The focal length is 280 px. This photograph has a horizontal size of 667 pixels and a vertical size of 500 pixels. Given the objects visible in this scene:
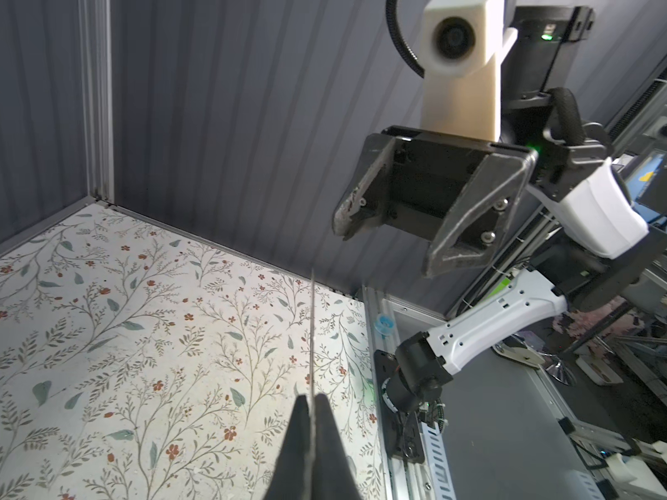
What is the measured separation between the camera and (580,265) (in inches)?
16.05

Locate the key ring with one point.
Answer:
(312, 324)

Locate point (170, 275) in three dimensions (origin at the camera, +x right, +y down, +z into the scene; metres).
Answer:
(-0.340, 0.049, 0.556)

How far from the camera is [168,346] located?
17.59 inches

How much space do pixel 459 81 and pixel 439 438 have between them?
580 millimetres

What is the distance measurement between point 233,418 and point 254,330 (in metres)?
0.160

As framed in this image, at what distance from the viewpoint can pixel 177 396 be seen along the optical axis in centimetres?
39.9

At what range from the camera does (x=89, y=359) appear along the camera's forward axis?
1.250ft

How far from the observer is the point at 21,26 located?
15.37 inches

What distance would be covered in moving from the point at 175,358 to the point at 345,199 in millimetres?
421

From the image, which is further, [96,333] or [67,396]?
[96,333]

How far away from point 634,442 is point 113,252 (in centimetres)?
129.7

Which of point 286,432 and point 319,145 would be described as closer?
point 286,432

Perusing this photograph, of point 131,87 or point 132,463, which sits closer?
point 132,463

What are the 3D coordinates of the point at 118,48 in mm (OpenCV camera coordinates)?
(-435, -381, 527)

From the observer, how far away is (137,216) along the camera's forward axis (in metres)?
0.672

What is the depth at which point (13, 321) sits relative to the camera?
0.371m

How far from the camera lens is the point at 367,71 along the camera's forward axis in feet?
1.818
